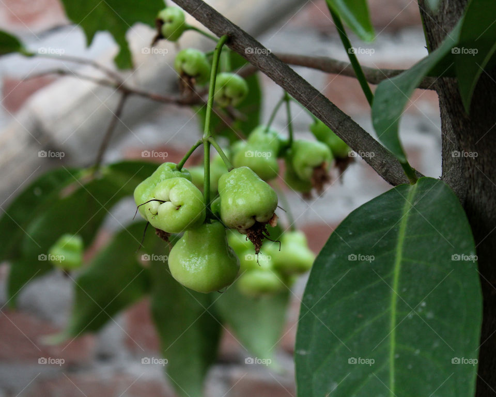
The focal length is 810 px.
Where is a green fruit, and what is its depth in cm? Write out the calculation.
Pixel: (204, 259)
Edge pixels: (192, 289), (218, 222)
Span in the image = √((218 - 192)² + (289 - 222)²) = 72 px
Physical span ≈ 3.1 cm
Distance = focal length · physical span / span in the image = 810 · 3.1 / 72 = 34.9 cm
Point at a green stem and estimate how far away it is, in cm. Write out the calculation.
Pixel: (208, 123)
Edge pixels: (206, 211), (222, 36)
Span in the image = √((222 - 206)² + (211 - 36)²) = 176 px
Physical span ≈ 7.3 cm
Distance = focal length · physical span / span in the image = 810 · 7.3 / 176 = 33.6 cm
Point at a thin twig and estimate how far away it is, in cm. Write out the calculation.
Pixel: (110, 131)
Edge pixels: (94, 169), (124, 92)
Span in the image = √((124 - 94)² + (169 - 92)²) = 83 px
Physical span ≈ 5.2 cm
Distance = focal length · physical span / span in the image = 810 · 5.2 / 83 = 50.7 cm
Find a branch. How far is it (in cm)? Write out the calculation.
Pixel: (339, 68)
Edge pixels: (241, 68), (435, 79)
Span in the image = √((435 - 241)² + (79 - 68)²) = 194 px
Physical span ≈ 9.5 cm
Distance = focal length · physical span / span in the image = 810 · 9.5 / 194 = 39.7 cm
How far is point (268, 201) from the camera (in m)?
0.34
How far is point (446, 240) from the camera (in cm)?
30.7
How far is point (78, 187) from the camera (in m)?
0.56
